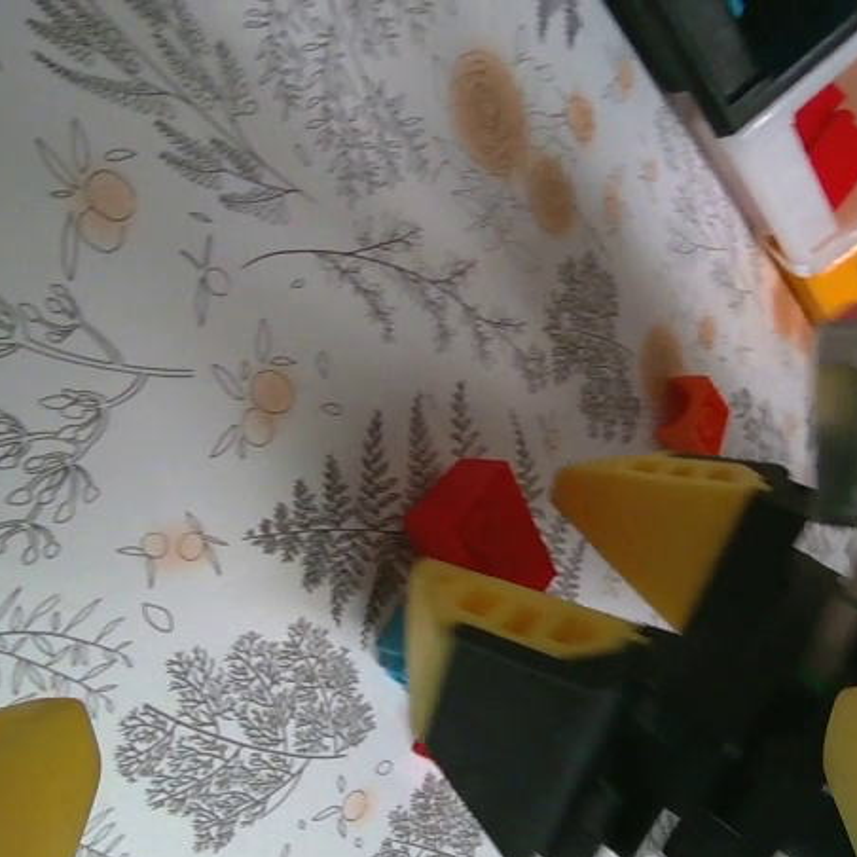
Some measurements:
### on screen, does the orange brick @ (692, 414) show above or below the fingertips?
Above.

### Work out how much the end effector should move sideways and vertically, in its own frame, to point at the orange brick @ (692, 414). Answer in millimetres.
108 millimetres to the right, then 56 millimetres down.

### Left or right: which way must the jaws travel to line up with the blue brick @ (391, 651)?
Left.

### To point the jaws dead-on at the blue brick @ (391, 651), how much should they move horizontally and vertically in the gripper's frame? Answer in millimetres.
18 millimetres to the left, then 72 millimetres down.

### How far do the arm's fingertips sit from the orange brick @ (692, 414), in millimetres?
267 millimetres.

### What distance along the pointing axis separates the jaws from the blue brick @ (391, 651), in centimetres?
9.8 centimetres.

